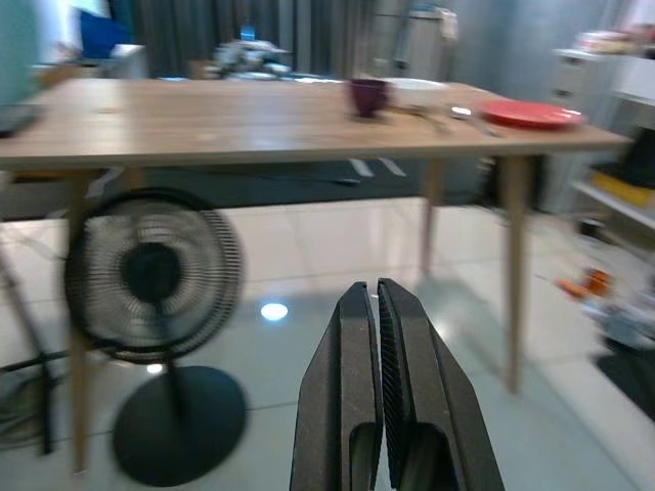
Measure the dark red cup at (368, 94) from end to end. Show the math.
Actual size ≈ 7.2 cm
Edges: (368, 79), (368, 117)
Size in pixels = 117 - 79 = 38 px
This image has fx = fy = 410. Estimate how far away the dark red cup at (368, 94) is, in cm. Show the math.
Distance from the camera = focal length × actual size / size in pixels = 410 × 7.2 / 38 = 77.7 cm
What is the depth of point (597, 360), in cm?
124.6
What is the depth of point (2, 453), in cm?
90.9
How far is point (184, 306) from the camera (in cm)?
74.6
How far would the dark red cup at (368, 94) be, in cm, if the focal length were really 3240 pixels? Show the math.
Distance from the camera = focal length × actual size / size in pixels = 3240 × 7.2 / 38 = 613.9 cm
